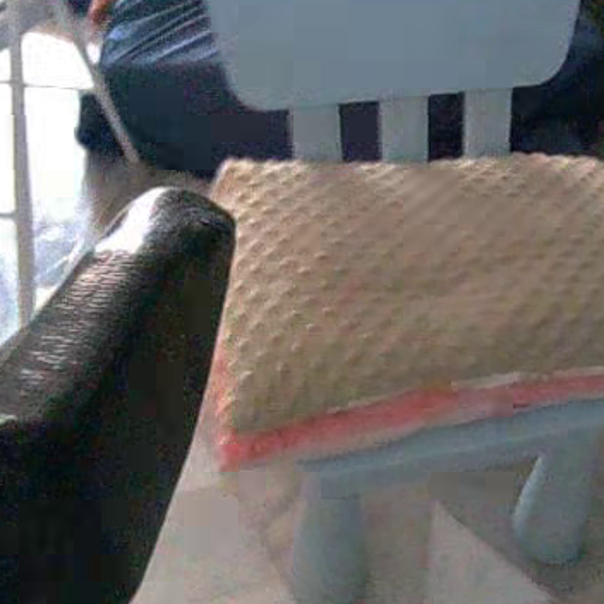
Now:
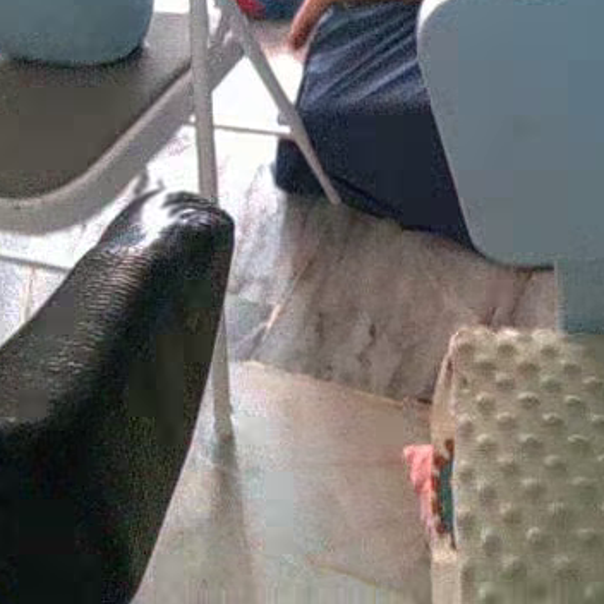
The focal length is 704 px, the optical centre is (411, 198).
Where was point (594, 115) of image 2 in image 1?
out of view
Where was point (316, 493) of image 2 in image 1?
hidden
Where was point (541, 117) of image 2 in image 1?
out of view
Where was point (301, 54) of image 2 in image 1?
[102, 26]
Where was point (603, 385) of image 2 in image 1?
[321, 183]
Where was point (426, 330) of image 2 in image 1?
hidden
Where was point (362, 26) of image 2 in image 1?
[158, 5]
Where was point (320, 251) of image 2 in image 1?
[118, 198]
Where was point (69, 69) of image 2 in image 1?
out of view
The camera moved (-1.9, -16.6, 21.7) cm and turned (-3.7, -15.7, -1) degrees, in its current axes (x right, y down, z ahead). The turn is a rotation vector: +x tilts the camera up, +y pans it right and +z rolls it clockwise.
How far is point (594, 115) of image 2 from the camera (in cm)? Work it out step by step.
In image 1: out of view, so can't triangulate
Depth ≈ 37.1 cm
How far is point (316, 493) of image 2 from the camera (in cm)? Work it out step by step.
In image 1: hidden, so can't triangulate
Depth ≈ 81.8 cm
